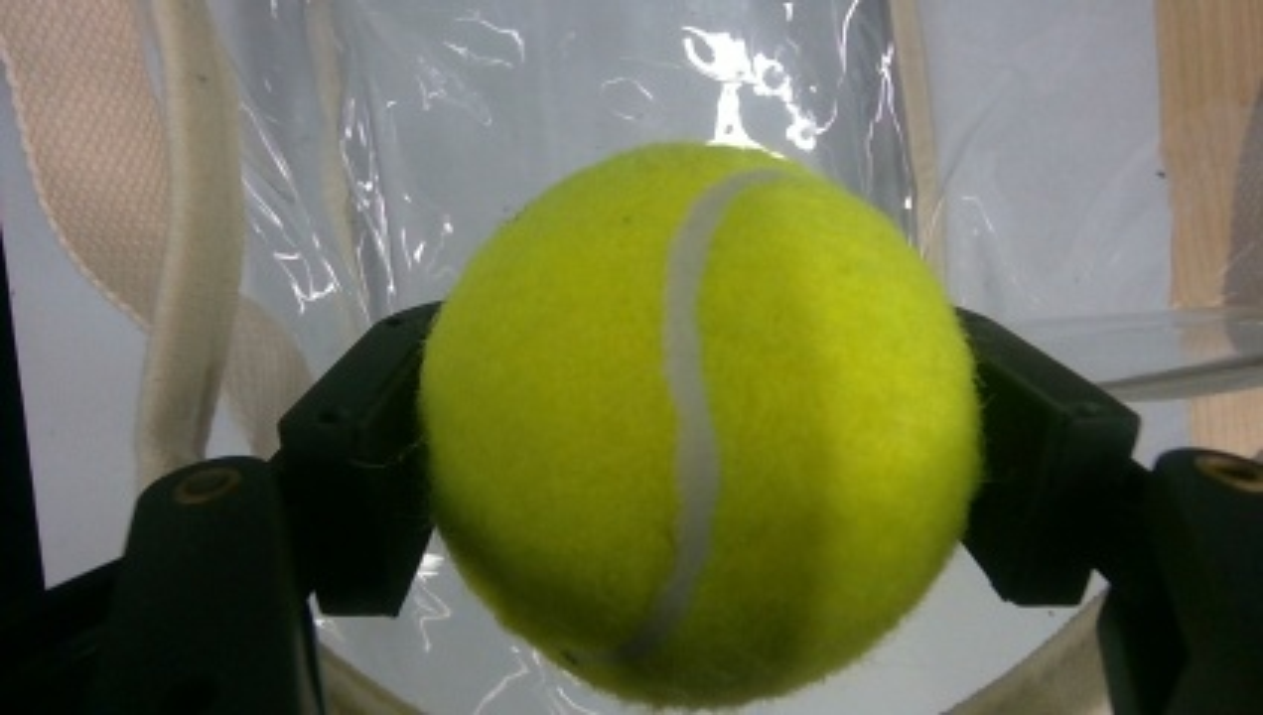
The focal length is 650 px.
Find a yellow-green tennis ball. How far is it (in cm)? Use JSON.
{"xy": [698, 403], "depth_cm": 6.2}
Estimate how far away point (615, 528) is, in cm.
6.2
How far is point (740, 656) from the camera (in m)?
0.065
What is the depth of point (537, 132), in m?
0.275
